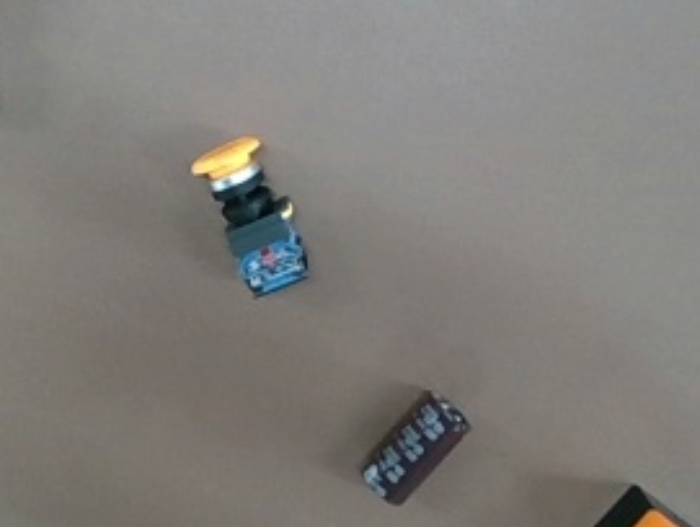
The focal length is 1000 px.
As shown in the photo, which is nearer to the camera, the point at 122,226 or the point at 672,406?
the point at 122,226

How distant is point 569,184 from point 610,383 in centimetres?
11.9

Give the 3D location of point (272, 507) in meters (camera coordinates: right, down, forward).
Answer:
(-0.047, 0.144, 0.594)

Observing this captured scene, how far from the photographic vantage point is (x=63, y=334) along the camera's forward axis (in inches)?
22.22

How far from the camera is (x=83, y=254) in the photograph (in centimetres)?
55.4

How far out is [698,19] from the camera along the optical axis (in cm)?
53.5

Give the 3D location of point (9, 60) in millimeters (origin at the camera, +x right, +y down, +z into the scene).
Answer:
(-185, -110, 527)

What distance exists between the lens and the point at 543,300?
0.57 metres

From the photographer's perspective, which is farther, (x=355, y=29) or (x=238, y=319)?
(x=238, y=319)

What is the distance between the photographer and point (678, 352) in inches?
22.79

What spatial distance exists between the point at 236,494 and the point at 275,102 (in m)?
0.23

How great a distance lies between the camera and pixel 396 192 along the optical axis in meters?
0.55

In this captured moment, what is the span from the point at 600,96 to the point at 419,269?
0.441 ft

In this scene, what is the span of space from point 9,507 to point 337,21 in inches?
13.52

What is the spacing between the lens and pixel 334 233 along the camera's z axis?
55.6cm

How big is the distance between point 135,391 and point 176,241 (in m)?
0.09

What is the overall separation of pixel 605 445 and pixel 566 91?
20.6 centimetres

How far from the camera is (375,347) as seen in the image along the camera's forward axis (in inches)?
22.53

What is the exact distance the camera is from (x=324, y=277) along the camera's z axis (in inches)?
22.10

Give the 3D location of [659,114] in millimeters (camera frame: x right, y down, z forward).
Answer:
(166, -80, 547)
